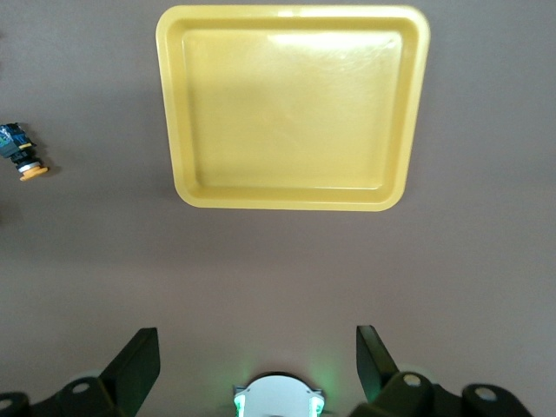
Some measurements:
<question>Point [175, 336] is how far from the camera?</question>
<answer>about 65.5 cm</answer>
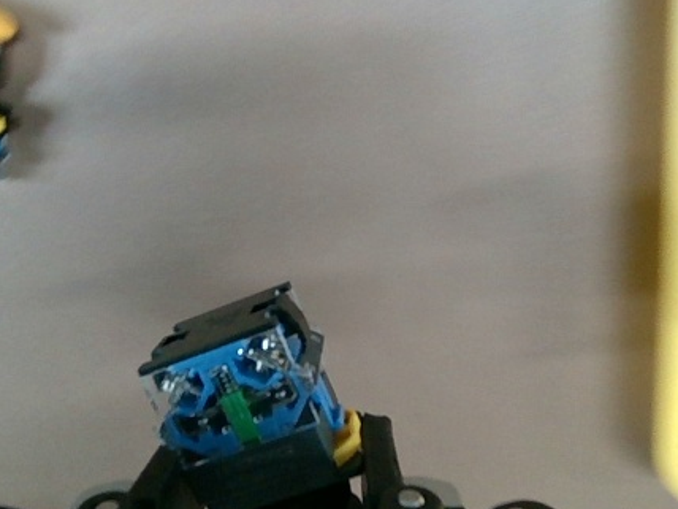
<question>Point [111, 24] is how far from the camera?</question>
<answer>about 24.0 cm</answer>
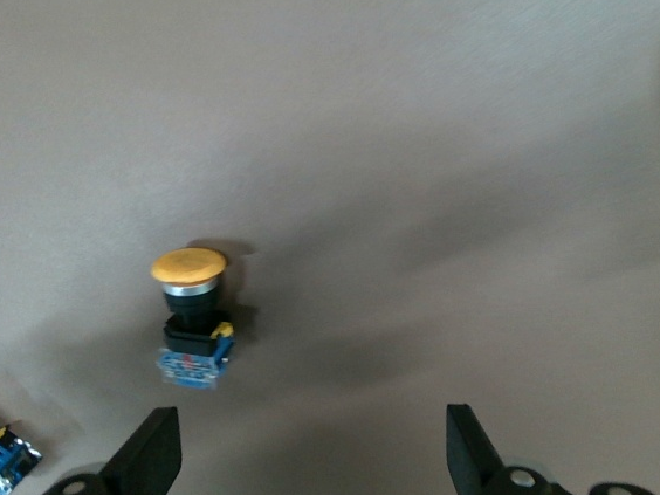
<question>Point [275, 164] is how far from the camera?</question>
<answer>about 24.2 cm</answer>
